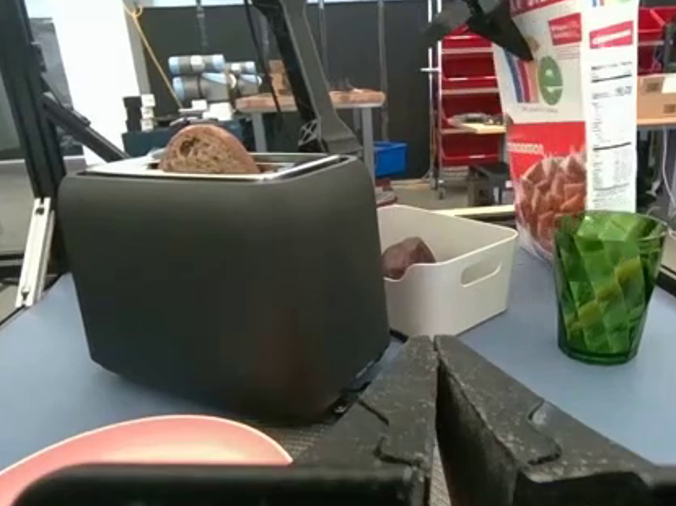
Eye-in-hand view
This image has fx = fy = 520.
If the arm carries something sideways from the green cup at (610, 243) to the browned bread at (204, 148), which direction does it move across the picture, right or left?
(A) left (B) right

(A) left

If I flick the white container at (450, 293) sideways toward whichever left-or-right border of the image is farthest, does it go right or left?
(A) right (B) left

(B) left

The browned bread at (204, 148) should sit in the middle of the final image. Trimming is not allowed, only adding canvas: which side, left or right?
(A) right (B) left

(B) left

